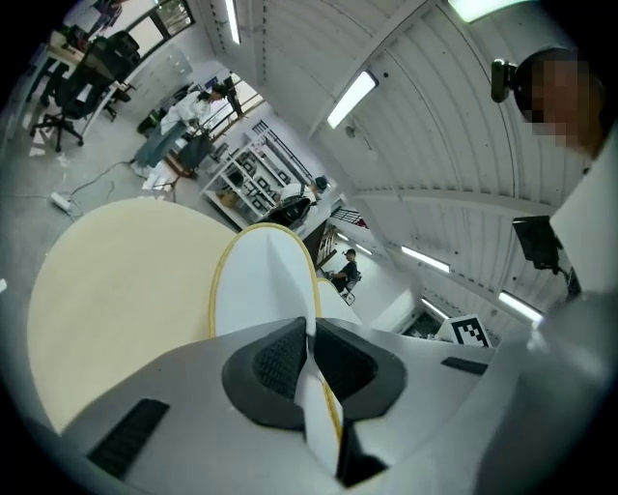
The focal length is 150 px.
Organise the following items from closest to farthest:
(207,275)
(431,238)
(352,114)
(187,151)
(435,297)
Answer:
1. (207,275)
2. (187,151)
3. (352,114)
4. (431,238)
5. (435,297)

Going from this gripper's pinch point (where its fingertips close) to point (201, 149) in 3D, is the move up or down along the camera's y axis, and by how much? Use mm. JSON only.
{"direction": "up", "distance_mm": 1316}

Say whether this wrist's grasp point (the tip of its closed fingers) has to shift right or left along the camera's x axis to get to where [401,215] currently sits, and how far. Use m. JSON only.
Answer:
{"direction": "right", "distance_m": 2.048}

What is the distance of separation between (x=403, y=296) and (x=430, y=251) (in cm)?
208.3

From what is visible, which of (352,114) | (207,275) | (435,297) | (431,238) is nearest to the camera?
(207,275)

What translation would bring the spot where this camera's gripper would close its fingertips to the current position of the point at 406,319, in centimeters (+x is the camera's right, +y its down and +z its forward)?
(372.0, 285.3, 470.4)

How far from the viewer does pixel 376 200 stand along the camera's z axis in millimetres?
3485

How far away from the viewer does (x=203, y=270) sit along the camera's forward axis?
379 millimetres

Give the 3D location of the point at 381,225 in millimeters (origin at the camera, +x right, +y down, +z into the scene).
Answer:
(2186, -625, 4253)

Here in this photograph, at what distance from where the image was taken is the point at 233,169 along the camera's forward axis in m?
2.845

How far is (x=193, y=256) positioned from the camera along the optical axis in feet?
1.247

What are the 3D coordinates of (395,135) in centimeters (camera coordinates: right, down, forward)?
(120.2, -157.7, 162.6)

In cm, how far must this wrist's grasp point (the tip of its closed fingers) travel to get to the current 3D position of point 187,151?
238.9

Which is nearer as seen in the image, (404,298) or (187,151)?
(187,151)

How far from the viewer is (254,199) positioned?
304.8 centimetres

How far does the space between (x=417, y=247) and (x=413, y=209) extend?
1337 mm

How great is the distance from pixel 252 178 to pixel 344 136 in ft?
6.774

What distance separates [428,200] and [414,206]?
0.659 meters

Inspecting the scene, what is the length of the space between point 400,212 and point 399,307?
344.9cm

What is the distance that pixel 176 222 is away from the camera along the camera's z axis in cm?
39.7

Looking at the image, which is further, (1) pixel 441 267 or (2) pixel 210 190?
(2) pixel 210 190

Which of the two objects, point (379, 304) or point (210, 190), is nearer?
point (210, 190)

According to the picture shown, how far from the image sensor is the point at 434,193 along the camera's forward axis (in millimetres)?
1714

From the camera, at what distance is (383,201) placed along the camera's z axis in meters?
3.225

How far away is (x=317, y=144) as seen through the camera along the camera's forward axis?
3.301 meters

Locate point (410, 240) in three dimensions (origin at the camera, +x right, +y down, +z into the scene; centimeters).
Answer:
(257.9, -14.6, 336.6)

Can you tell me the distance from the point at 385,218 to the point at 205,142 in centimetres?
420.8
